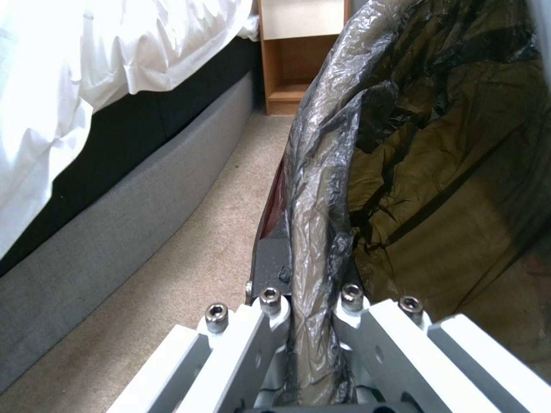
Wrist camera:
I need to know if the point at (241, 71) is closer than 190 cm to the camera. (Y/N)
Y
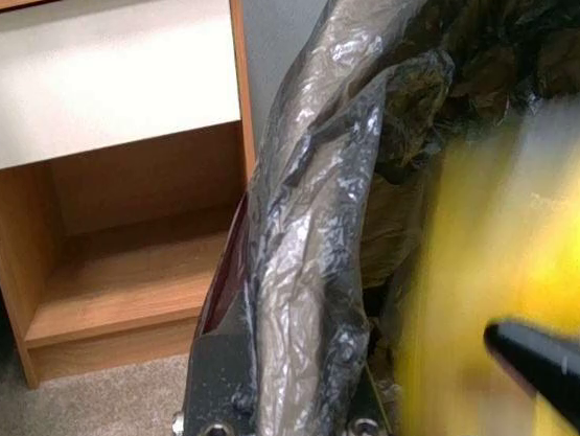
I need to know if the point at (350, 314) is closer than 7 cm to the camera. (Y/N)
N
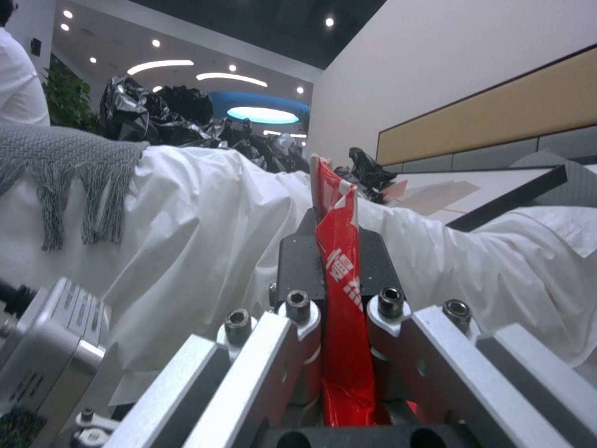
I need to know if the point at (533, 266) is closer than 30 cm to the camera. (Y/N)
N
